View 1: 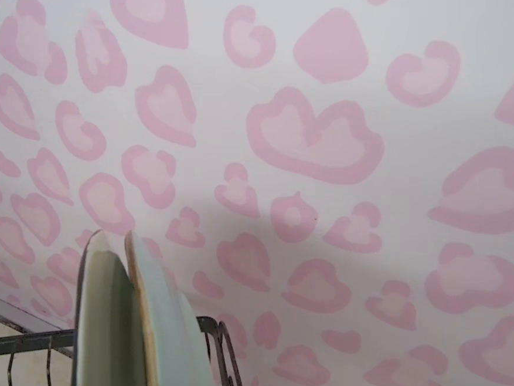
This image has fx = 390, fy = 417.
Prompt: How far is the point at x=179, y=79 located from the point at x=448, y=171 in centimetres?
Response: 20.8 cm

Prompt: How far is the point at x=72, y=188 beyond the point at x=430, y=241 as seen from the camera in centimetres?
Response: 10.2 cm

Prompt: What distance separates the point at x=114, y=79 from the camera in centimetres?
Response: 33.3 cm

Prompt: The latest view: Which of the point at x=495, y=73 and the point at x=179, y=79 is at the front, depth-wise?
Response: the point at x=495, y=73

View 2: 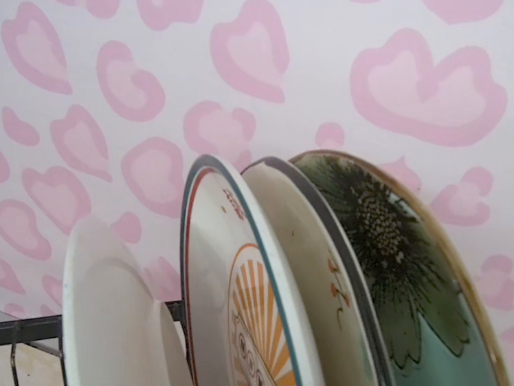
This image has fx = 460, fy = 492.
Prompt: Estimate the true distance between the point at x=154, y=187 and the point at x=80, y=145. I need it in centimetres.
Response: 7.5 cm

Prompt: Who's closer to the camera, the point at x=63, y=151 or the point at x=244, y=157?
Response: the point at x=244, y=157

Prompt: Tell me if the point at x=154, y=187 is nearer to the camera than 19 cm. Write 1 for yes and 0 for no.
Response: 0

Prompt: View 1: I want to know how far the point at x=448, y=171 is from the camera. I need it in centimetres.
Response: 28.4 cm

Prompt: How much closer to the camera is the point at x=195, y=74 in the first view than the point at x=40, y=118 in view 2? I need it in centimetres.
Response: 12.4 cm

